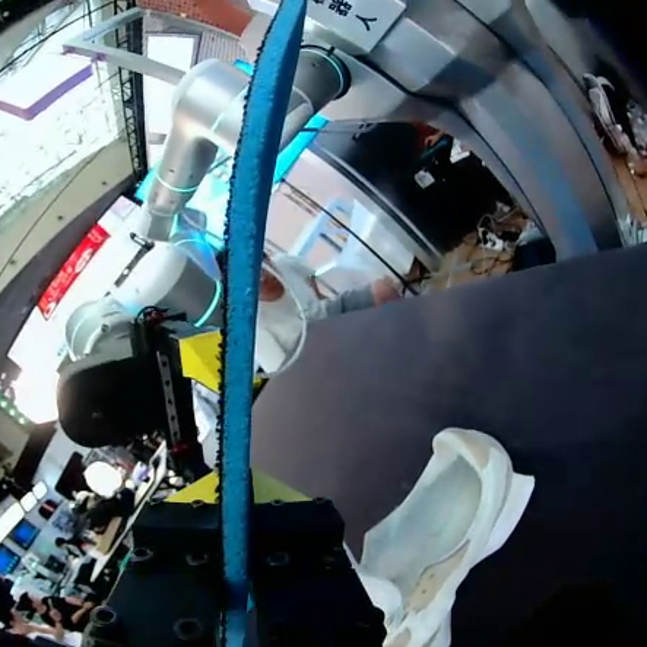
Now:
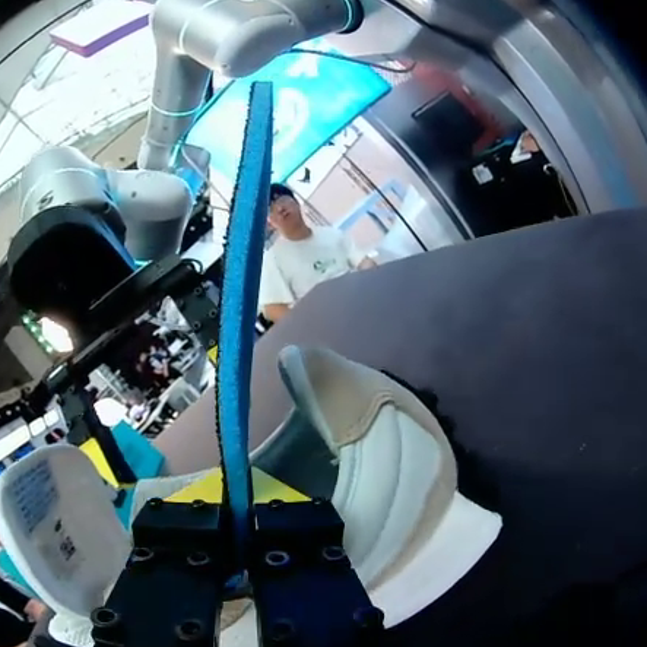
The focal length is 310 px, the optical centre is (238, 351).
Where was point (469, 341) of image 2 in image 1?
[485, 377]
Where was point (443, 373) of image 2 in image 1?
[474, 402]
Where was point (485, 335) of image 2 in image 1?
[495, 371]
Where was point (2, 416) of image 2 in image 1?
out of view
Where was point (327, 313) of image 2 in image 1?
[341, 356]
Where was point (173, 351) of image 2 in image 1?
hidden
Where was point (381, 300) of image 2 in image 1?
[396, 344]
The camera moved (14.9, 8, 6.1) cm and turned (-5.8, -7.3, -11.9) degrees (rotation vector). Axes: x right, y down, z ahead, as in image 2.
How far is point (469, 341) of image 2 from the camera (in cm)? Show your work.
In image 1: (485, 377)
Lens distortion: too large to triangulate
Depth by eye ≈ 20.0 cm
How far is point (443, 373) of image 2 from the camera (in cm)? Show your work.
In image 1: (474, 402)
Lens distortion: too large to triangulate
Depth by eye ≈ 20.4 cm
